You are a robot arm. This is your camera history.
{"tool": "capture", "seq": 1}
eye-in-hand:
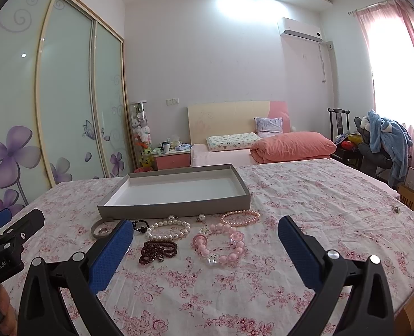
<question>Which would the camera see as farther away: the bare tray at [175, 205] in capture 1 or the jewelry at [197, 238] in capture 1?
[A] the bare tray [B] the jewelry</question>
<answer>[A]</answer>
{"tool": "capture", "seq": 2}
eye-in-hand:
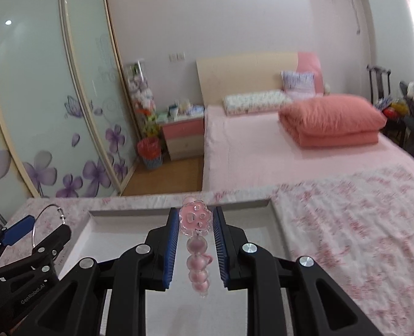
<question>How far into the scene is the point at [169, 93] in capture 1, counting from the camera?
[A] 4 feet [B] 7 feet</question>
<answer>[B]</answer>
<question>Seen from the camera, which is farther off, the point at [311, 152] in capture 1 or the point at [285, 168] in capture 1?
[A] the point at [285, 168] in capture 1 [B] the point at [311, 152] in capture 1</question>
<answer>[B]</answer>
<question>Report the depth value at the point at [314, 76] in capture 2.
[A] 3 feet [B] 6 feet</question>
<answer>[B]</answer>
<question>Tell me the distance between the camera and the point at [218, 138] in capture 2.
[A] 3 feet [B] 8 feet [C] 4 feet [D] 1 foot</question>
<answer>[C]</answer>
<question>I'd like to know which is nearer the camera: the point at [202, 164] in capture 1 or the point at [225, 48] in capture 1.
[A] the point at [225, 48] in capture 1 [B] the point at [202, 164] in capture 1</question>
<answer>[B]</answer>
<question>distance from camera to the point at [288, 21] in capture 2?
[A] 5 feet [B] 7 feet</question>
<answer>[A]</answer>
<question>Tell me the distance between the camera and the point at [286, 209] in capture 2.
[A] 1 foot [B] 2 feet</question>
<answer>[A]</answer>
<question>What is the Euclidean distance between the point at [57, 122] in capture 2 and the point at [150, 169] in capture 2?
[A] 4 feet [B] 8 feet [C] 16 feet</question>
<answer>[A]</answer>
